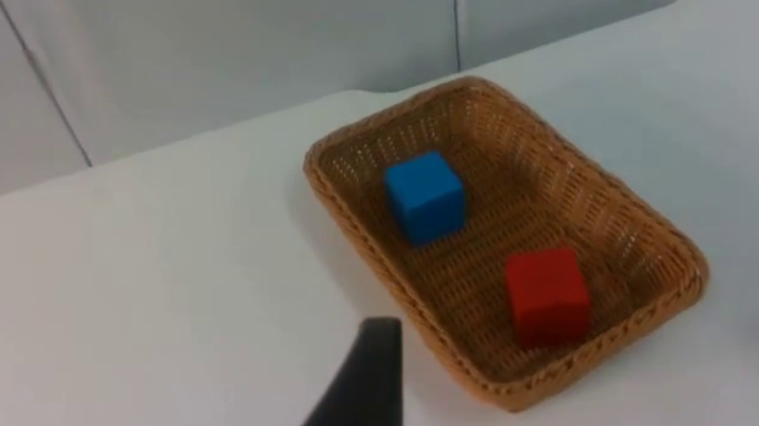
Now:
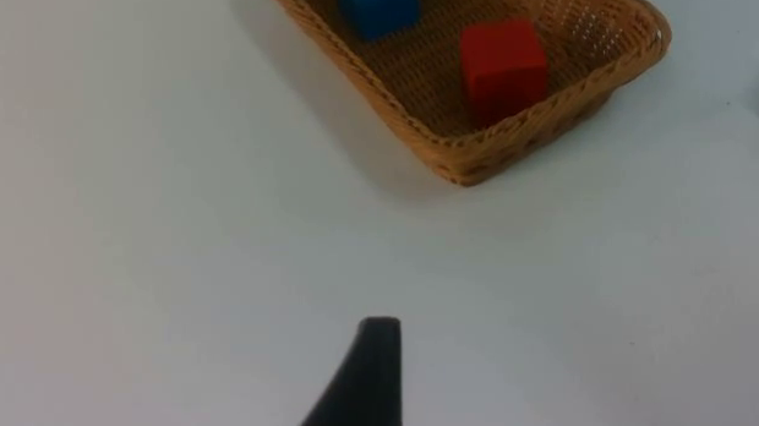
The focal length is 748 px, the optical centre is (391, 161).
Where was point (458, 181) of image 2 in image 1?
[506, 409]
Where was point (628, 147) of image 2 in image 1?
[671, 373]
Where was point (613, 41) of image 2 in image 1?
[653, 265]
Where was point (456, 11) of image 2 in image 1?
[499, 216]
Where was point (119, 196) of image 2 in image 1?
[182, 412]
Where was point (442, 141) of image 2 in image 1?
[491, 386]
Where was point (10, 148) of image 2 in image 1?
[82, 356]
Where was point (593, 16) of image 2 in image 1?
[632, 238]
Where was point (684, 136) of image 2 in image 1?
[726, 362]
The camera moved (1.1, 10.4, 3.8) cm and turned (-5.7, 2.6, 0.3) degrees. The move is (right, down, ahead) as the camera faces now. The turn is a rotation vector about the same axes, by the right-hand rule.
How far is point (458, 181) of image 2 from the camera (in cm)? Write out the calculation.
In image 1: (506, 409)
Lens distortion: small
Corrected for the turn = (506, 409) rotated by (5.7, -2.6, -0.3) degrees = (470, 327)
Shift in y = 327 - 181 = 146 px
Pixels from centre = 327 - 161 = 166 px
Depth = (focal length × move down - pixels from centre × move ahead) / shift = (748 × 10.4 - 166 × 3.8) / 146 = (7779.2 - 630.8) / 146 = 7148.4 / 146 = 49.0 cm
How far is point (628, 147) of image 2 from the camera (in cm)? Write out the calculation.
In image 1: (671, 373)
Lens distortion: small
Corrected for the turn = (671, 373) rotated by (5.7, -2.6, -0.3) degrees = (628, 291)
Shift in y = 291 - 147 = 144 px
Pixels from centre = 291 - 161 = 130 px
Depth = (focal length × move down - pixels from centre × move ahead) / shift = (748 × 10.4 - 130 × 3.8) / 144 = (7779.2 - 494) / 144 = 7285.2 / 144 = 50.6 cm
